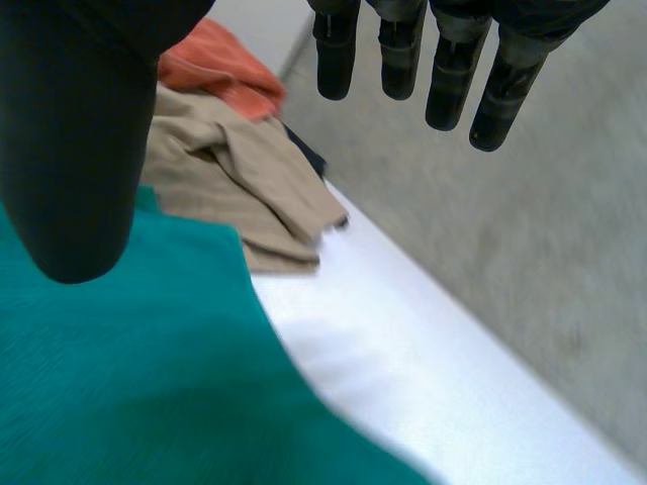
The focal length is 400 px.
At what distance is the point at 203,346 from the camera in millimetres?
239

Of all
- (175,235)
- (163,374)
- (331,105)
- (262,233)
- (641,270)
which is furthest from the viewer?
(331,105)

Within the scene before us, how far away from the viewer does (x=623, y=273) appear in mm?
512

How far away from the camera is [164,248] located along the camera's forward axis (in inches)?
11.18

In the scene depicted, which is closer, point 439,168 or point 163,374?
point 163,374

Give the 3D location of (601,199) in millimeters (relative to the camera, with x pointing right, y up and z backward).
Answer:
(379, 54, -533)

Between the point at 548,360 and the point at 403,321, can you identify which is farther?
the point at 548,360

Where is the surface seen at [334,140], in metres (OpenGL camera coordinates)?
(0.029, 0.204, -0.825)

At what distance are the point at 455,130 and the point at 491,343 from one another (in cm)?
34.5

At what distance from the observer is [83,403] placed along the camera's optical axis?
0.17 m

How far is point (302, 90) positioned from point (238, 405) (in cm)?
79.2

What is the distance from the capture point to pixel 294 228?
432 mm

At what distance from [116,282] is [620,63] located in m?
0.65

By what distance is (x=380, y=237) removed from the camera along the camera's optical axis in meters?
0.70

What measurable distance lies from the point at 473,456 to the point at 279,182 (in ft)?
1.11

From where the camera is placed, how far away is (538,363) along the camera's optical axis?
56.6cm

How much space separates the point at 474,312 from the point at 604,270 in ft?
0.60

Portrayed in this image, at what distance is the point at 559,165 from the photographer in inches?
22.28

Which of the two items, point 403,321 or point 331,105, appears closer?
point 403,321

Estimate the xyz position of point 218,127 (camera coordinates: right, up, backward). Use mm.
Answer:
(-107, 118, -421)

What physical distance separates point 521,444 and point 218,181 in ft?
1.29

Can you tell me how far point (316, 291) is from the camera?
0.39 m

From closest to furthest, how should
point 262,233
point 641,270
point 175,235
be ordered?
point 175,235
point 262,233
point 641,270
